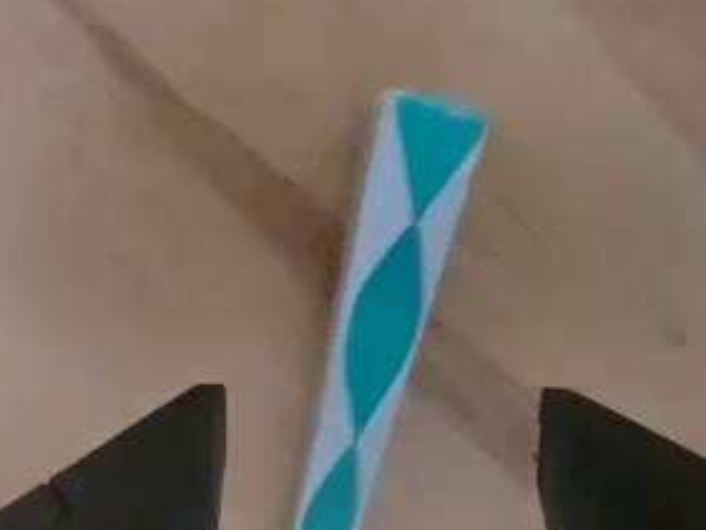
the teal-and-white patterned handle @ [375, 337] observed depth: 4.6 inches
estimated depth of the spot at pixel [227, 493]: 5.3 inches
the spot at pixel [466, 367] camera depth: 5.1 inches
line length the spot at pixel [692, 119] to the teal-and-white patterned handle @ [375, 337]: 2.2 inches
range the spot at pixel [646, 360] to the spot at pixel [335, 383]: 2.0 inches
the spot at pixel [342, 187] z distance from camera: 4.8 inches
the spot at pixel [335, 383] depth: 4.8 inches
range to the spot at pixel [646, 360]: 5.2 inches
